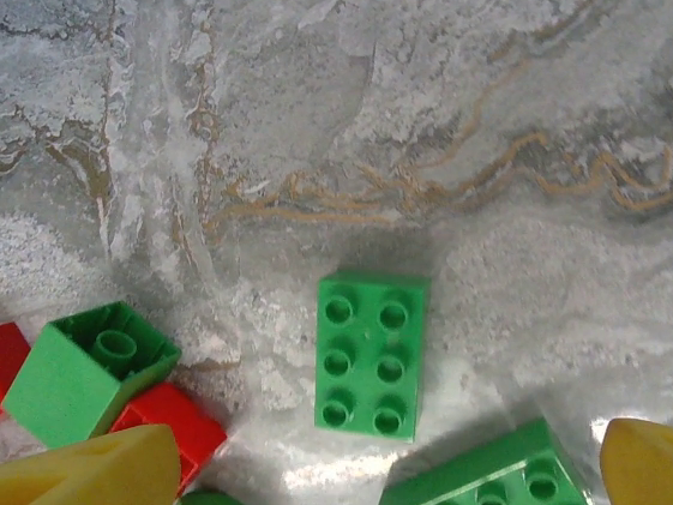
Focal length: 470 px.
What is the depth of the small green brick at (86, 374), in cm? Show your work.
Actual size ≈ 3.4 cm
Opposite edges: (39, 334), (123, 406)
Size in the image = √((123 - 39)² + (406 - 334)²) = 111 px
Depth = focal length × actual size / size in the image = 470 × 3.4 / 111 = 14.4 cm
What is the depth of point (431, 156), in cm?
14.6
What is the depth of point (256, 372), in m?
0.170
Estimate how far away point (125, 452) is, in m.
0.078
